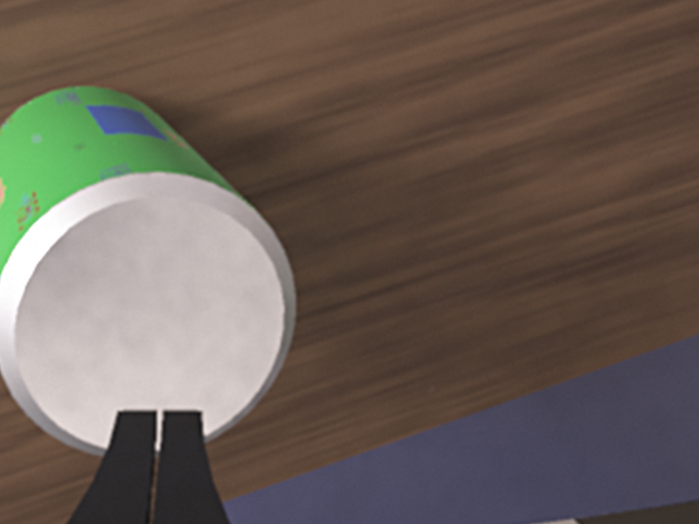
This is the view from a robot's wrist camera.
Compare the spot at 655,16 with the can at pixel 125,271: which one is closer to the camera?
The can at pixel 125,271.

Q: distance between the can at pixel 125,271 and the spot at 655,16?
Approximately 244 millimetres.

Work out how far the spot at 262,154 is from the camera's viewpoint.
Approximately 342 millimetres.

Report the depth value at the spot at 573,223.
Approximately 394 millimetres.

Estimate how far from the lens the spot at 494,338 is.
Approximately 398 millimetres.

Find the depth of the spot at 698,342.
Approximately 434 millimetres.

